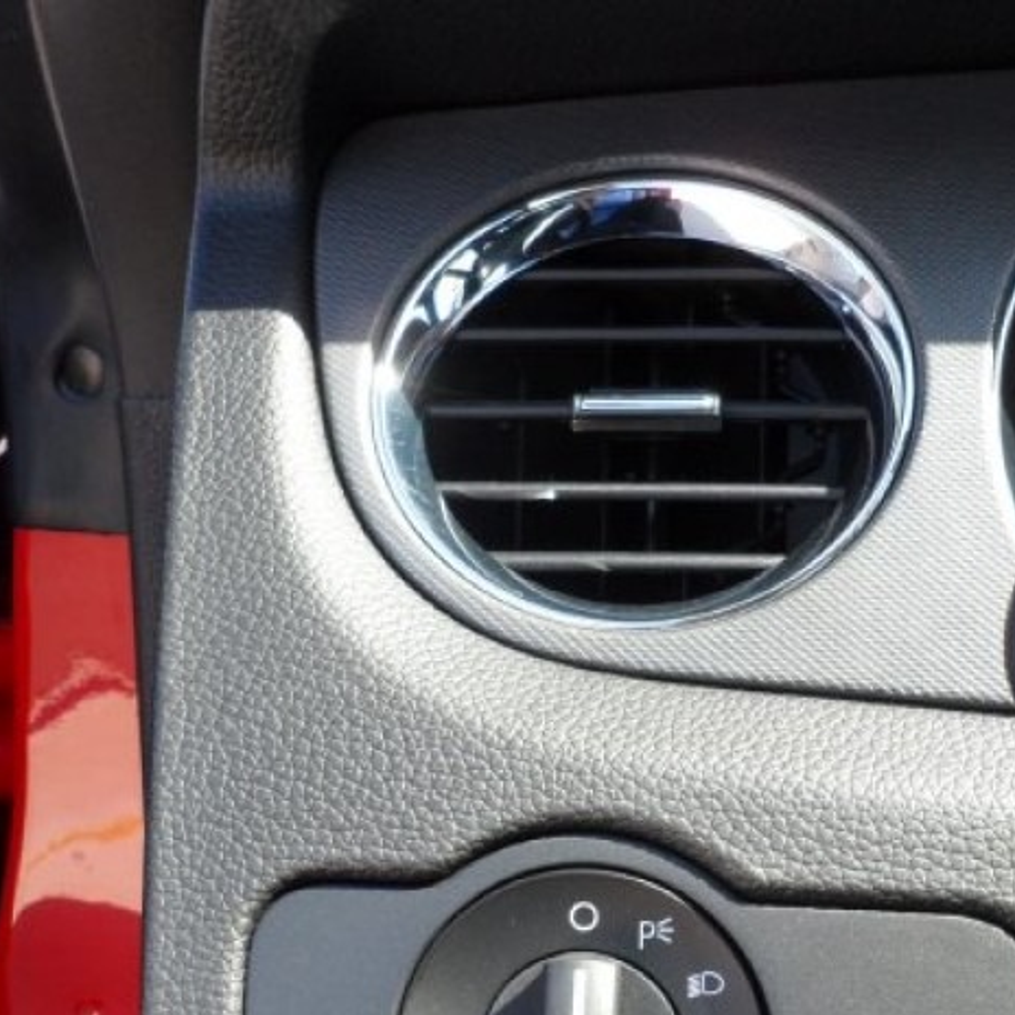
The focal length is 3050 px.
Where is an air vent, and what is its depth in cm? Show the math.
Pixel: (644, 401)
Edge pixels: (379, 434), (913, 366)
Span in pixels = sqrt((913 - 379)^2 + (434 - 366)^2) = 538 px
Real span ≈ 9.5 cm
Distance from the camera = focal length * real span / span in pixels = 3050 * 9.5 / 538 = 53.9 cm
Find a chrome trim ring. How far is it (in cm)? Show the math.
Pixel: (611, 224)
Edge pixels: (375, 416), (889, 292)
Span in pixels = sqrt((889 - 375)^2 + (416 - 292)^2) = 529 px
Real span ≈ 9.3 cm
Distance from the camera = focal length * real span / span in pixels = 3050 * 9.3 / 529 = 53.6 cm
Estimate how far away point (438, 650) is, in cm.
52.0
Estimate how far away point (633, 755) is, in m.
0.512
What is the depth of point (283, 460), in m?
0.528
